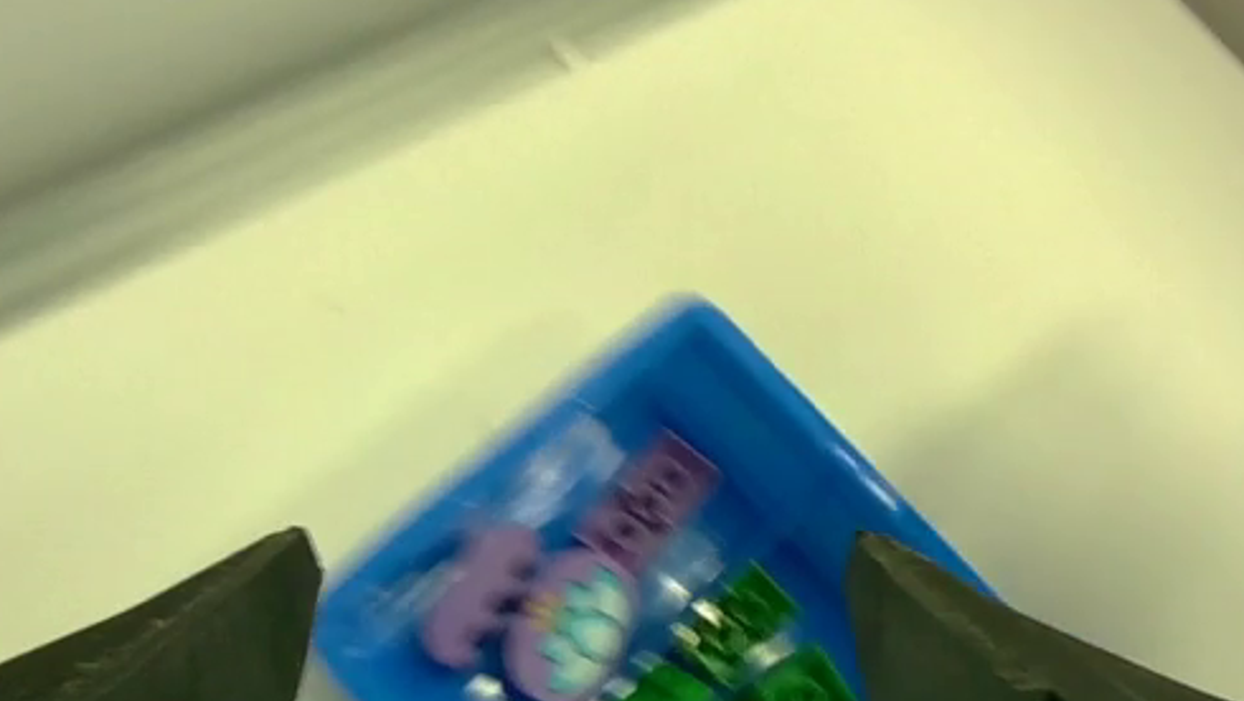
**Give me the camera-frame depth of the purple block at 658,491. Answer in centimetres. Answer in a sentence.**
The purple block at 658,491 lies at roughly 42.8 centimetres from the camera.

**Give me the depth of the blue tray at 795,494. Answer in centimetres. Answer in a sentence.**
The blue tray at 795,494 lies at roughly 41.9 centimetres from the camera.

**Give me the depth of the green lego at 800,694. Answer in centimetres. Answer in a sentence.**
The green lego at 800,694 lies at roughly 39.8 centimetres from the camera.

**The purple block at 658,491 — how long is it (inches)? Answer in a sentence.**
In real life, the purple block at 658,491 is about 2.4 inches long.

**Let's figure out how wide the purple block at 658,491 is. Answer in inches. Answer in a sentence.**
A gripper closing on the purple block at 658,491 needs an opening of about 1.2 inches.

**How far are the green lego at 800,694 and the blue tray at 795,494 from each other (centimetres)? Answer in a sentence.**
The green lego at 800,694 and the blue tray at 795,494 are 8.2 centimetres apart.

